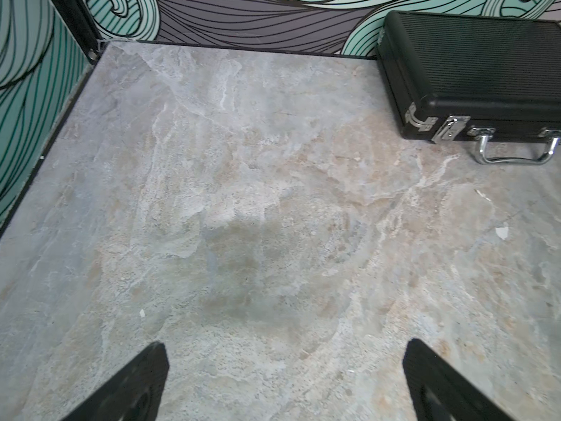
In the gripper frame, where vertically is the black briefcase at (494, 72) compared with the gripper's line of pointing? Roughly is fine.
up: 101 mm
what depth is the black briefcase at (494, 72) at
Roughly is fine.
roughly 321 mm
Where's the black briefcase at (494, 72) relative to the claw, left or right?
right
